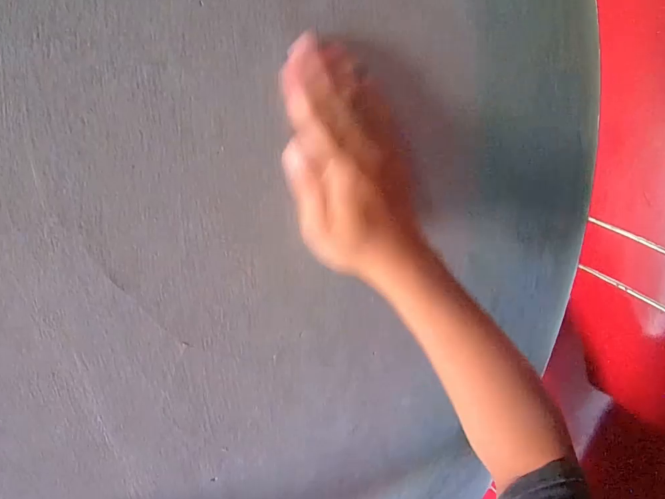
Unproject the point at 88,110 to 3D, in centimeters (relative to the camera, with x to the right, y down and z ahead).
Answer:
(-13.2, -8.1, 19.0)

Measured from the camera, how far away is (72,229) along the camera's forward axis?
0.670 ft

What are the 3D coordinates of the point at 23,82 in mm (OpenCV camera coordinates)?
(-159, -95, 160)

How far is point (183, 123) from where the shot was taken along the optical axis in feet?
0.75

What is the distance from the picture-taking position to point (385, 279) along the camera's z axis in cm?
30.4

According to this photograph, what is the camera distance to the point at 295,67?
255 millimetres

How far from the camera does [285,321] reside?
1.085ft

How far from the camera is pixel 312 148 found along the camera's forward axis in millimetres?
271

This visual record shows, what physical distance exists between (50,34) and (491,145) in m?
0.43

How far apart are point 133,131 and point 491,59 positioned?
1.214 ft

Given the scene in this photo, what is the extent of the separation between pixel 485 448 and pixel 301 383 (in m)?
0.18

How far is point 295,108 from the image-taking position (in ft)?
0.87

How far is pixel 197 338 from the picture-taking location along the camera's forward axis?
11.16 inches

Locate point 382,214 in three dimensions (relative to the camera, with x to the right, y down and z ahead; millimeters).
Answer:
(36, -25, 292)

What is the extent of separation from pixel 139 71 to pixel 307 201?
5.59 inches

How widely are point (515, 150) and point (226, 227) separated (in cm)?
38.1

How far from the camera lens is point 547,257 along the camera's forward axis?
62.5cm

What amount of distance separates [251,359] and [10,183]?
0.23 metres
